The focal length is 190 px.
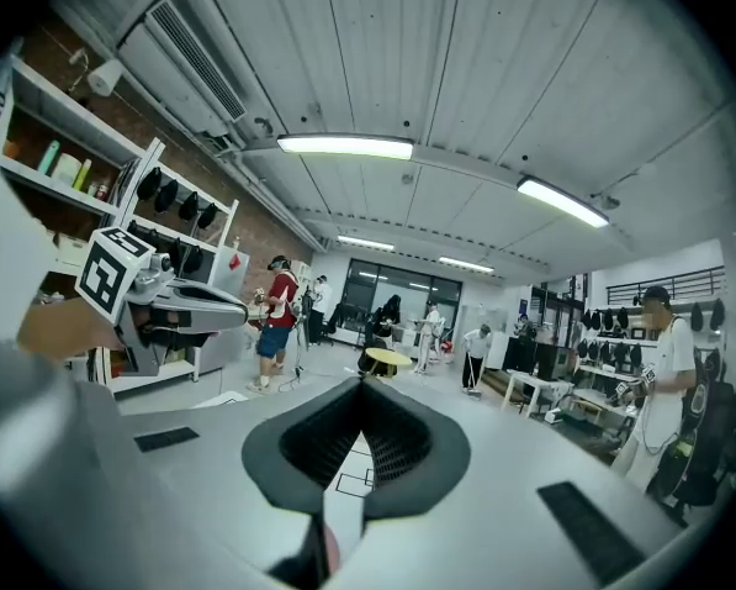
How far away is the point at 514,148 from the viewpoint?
1.162m

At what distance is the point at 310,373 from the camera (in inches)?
109.78

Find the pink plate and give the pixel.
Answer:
[332, 551]

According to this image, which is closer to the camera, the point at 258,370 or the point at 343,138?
the point at 343,138

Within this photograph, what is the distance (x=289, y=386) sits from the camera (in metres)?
2.173

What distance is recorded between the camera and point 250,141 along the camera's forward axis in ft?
5.312

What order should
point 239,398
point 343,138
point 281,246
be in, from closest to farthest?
point 239,398, point 343,138, point 281,246

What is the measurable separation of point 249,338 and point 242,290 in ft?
2.993

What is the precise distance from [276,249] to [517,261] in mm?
5065

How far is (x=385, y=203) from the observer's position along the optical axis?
2.800 metres

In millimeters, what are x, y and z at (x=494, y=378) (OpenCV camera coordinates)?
(3141, 2079, 3959)

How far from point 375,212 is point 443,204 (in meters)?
1.237

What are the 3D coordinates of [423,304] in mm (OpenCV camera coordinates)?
(1468, 249, 4852)

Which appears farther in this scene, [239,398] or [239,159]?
[239,159]

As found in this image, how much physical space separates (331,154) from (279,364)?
283.0 centimetres

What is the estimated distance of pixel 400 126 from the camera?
4.395ft

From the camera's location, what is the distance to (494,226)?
255.4 cm

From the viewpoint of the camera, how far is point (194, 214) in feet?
3.642
